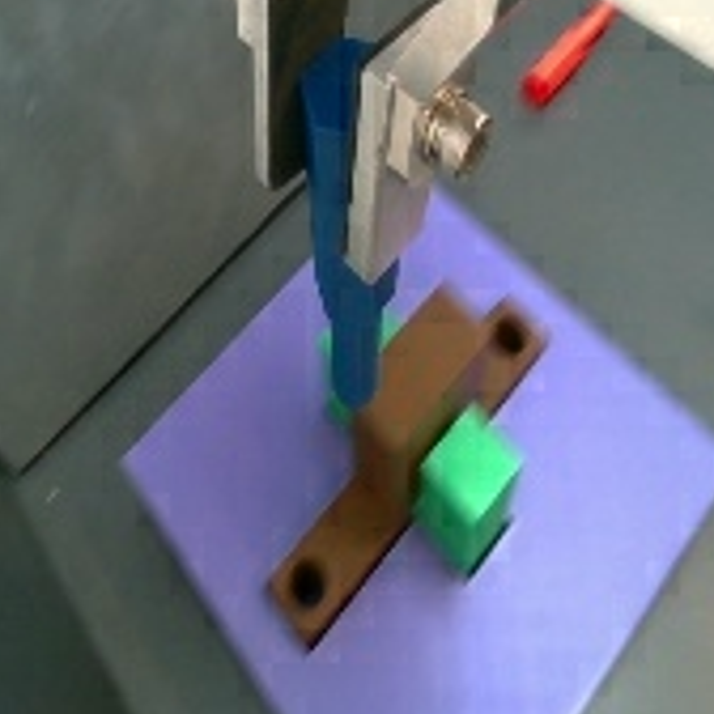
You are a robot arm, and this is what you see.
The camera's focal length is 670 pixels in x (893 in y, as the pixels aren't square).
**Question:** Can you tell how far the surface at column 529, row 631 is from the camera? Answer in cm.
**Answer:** roughly 32.3cm

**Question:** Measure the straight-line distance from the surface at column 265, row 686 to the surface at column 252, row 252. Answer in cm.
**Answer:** roughly 24.6cm

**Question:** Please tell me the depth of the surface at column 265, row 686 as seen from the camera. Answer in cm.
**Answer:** roughly 31.6cm

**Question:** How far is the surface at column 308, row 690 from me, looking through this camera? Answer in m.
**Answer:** roughly 0.315m

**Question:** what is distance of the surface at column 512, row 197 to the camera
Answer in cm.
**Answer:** roughly 49.5cm

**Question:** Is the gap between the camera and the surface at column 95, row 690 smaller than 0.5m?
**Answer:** yes

